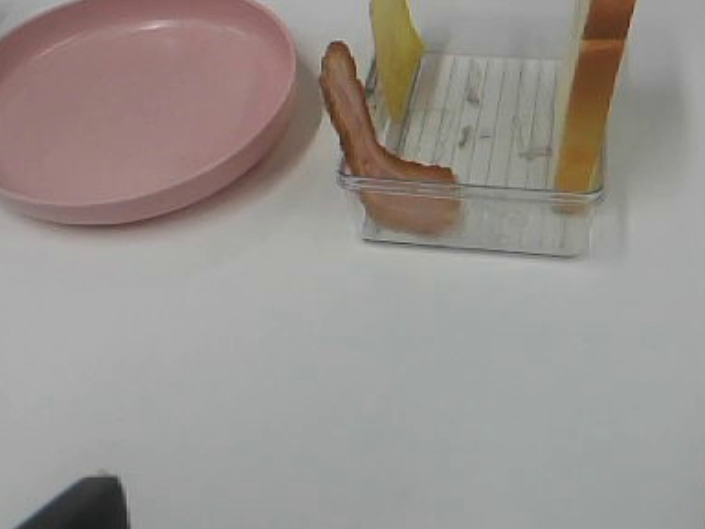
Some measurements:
Need depth of point [129, 182] from the camera. Measure in cm. Roughly is fine.
I'd say 53 centimetres.

Is it the case that point [661, 495] is closer to the camera than point [311, 371]? Yes or no?
Yes.

Okay, point [197, 377] versus point [44, 127]: which one's closer to the camera?
Point [197, 377] is in front.

